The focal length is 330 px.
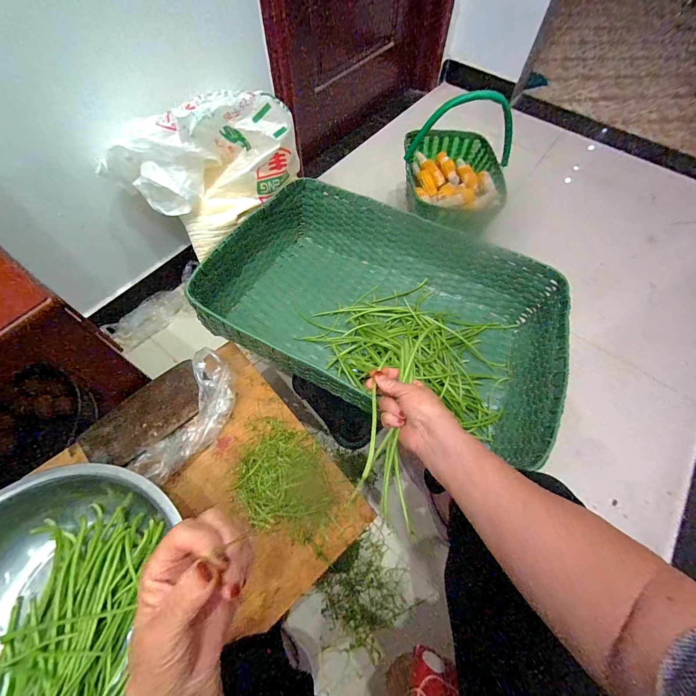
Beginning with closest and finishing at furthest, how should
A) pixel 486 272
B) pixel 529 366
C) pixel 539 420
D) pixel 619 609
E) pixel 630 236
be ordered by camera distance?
pixel 619 609 → pixel 539 420 → pixel 529 366 → pixel 486 272 → pixel 630 236

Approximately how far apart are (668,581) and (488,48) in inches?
71.82

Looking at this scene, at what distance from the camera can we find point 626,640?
0.24 metres

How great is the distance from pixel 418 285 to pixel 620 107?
1.62 meters

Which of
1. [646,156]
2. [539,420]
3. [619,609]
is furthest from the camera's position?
[646,156]

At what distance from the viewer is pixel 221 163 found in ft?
2.39

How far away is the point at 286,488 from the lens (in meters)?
0.49

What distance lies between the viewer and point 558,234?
1584 mm

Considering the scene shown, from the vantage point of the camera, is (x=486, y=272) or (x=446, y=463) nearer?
(x=446, y=463)

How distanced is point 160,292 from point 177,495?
63.1cm

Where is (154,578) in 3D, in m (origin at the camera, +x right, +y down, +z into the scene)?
(-0.126, 0.150, 0.215)

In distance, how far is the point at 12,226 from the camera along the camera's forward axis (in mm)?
640

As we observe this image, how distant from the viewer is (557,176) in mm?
1423

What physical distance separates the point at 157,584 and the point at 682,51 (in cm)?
295.4

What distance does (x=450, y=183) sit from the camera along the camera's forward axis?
1.03m

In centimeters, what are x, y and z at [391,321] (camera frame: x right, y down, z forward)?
(9.2, -5.5, 70.2)

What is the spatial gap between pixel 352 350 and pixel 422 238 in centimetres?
32.4

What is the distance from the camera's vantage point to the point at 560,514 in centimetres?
28.9

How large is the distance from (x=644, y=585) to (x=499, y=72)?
71.26 inches

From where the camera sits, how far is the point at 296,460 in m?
0.52

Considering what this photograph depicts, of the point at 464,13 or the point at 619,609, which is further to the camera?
the point at 464,13

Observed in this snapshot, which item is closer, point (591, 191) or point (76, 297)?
point (76, 297)

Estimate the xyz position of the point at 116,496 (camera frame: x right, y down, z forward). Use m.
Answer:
(-0.337, 0.216, 0.480)
